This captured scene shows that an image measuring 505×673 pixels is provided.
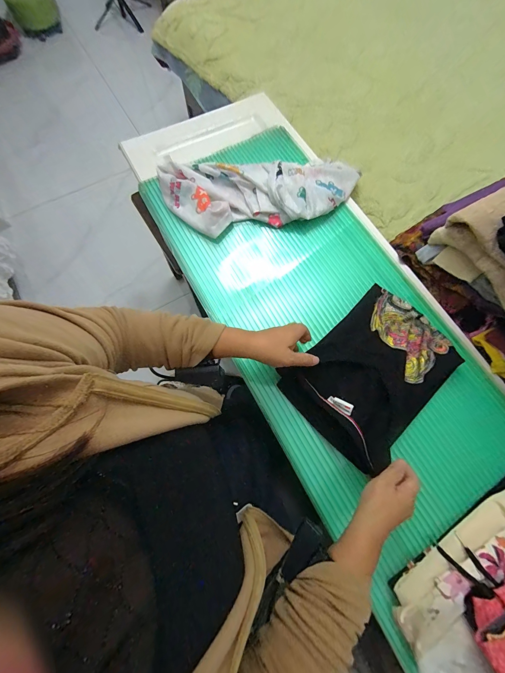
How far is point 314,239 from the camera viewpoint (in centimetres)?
67.3

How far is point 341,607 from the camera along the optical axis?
30.9cm

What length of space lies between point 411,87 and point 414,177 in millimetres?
328

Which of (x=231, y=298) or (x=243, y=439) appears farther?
(x=231, y=298)

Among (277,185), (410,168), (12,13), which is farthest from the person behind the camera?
(12,13)

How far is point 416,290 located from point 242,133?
63.0cm

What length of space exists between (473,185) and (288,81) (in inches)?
24.40

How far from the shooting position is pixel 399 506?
0.37m

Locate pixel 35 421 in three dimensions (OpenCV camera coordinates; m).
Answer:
(-0.134, 0.053, 0.171)

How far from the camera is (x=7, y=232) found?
1.24 meters

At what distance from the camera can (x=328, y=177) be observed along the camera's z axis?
0.65 m

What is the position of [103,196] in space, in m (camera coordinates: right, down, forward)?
(-0.715, -0.670, 1.323)

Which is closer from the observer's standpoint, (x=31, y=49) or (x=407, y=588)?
(x=407, y=588)

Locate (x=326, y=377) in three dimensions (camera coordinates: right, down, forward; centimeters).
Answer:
(13.4, 7.5, 50.0)

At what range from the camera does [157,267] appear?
50.65 inches

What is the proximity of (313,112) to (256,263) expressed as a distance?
510 mm

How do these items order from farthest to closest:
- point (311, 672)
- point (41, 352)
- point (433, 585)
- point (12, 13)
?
point (12, 13) → point (433, 585) → point (311, 672) → point (41, 352)

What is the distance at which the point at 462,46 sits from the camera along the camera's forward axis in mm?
901

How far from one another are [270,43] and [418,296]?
0.95 metres

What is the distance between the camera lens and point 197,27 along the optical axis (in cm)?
91.2

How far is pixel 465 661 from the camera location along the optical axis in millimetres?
360

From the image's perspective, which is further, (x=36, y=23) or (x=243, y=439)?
(x=36, y=23)

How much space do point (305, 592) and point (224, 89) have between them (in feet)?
4.08
